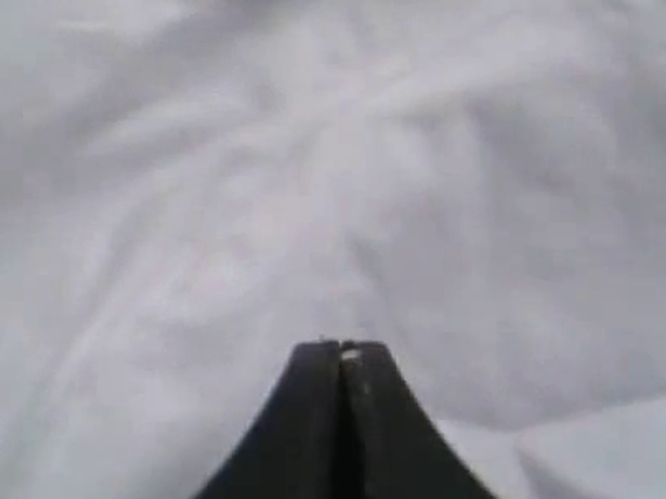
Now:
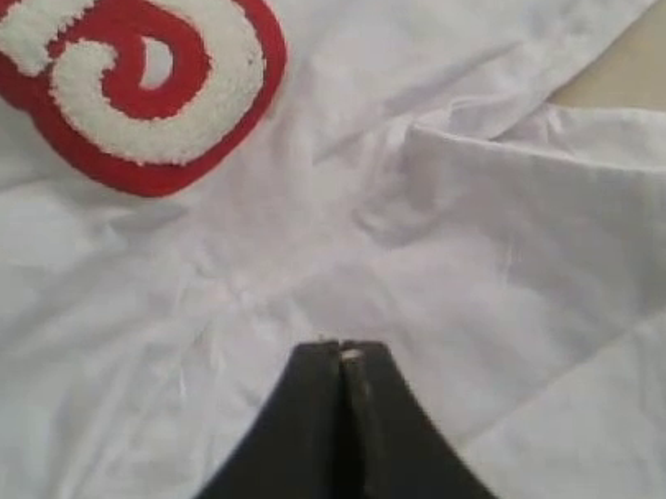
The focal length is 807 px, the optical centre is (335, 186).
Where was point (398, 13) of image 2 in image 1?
out of view
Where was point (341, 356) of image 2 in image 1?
on the gripper
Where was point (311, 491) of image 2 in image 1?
on the gripper
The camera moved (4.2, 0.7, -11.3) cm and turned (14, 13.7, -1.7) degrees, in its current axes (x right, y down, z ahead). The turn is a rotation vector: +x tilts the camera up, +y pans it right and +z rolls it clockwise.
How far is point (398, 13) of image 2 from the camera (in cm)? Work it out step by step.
Same point in image 1: out of view, so can't triangulate
Estimated depth ~ 26.8 cm
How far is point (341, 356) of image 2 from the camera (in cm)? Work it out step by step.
Same point in image 1: it moves with the camera, so can't triangulate
Estimated depth ~ 10.9 cm
